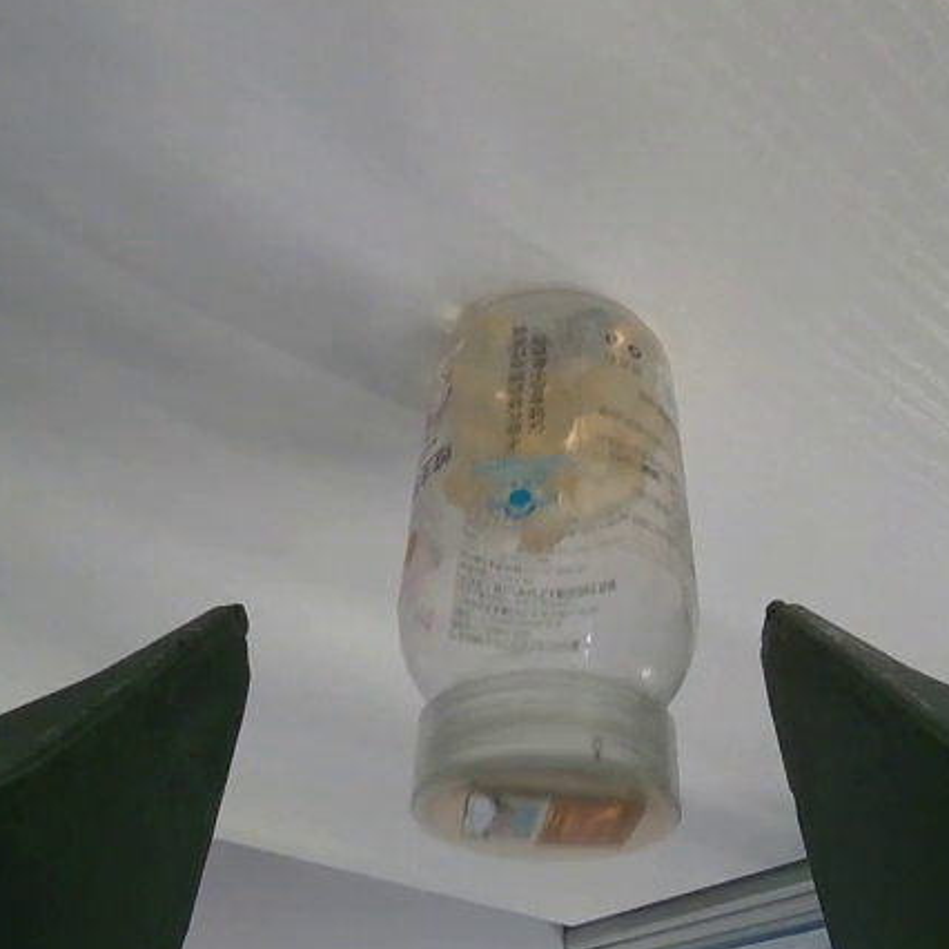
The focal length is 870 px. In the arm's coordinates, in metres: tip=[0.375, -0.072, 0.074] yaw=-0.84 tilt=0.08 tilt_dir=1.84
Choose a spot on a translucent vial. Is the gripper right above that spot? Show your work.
Translucent vial: at (546, 580)
Going straight down, the gripper lands at: (507, 618)
Offset right in the image ≈ 0.008 m
Offset up in the image ≈ 0.017 m
Image right, in the arm's axes = (cos(yaw), sin(yaw)) = (cos(-0.84), sin(-0.84)) = (0.667, -0.745)
Image up, in the arm's axes = (-sin(yaw), cos(yaw)) = (0.745, 0.667)
Move = offset right × image right + offset up × image up = 0.008 × (0.667, -0.745) + 0.017 × (0.745, 0.667) = (0.018, 0.005) m
Target = tip + move = (0.375, -0.072) + (0.018, 0.005) = (0.393, -0.067) m
Distance to move = √(0.018² + 0.005²) = 0.019 m
Lined up (within 0.02 m)? 0.019 < 0.02, so yes
